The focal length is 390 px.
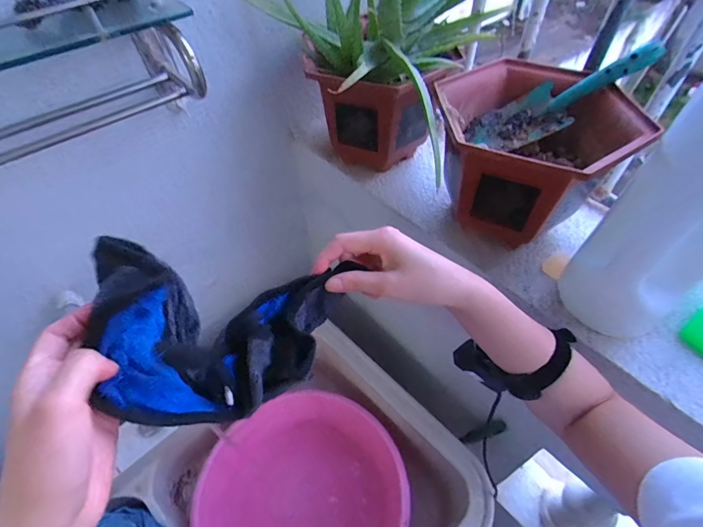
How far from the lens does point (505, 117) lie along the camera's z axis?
55.9 centimetres

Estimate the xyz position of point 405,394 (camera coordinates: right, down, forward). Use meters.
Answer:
(0.109, 0.267, 0.785)

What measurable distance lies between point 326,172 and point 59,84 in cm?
40.8

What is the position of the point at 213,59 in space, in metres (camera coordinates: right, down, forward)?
(-0.210, -0.310, 0.588)

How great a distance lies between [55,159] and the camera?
0.525 m

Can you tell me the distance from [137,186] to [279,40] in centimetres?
32.8

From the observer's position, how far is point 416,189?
65.4 centimetres

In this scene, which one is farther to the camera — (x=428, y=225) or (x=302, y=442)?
(x=302, y=442)

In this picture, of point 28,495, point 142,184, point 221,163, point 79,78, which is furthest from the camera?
point 221,163

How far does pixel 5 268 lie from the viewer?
0.551m

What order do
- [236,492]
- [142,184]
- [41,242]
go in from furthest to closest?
[236,492], [142,184], [41,242]

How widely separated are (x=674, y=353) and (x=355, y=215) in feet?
1.694

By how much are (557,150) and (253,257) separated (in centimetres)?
63.7

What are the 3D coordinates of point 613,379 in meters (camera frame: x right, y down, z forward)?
(0.320, 0.141, 0.472)

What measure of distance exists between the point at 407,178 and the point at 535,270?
26.0 cm

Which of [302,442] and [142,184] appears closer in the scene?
[142,184]

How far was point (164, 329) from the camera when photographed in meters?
0.304

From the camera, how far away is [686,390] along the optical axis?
17.29 inches

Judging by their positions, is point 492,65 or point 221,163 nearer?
point 492,65

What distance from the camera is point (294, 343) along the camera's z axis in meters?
0.318

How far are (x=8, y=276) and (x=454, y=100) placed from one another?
0.678 meters

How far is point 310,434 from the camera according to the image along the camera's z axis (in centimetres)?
89.3

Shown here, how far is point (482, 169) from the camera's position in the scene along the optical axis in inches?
18.25
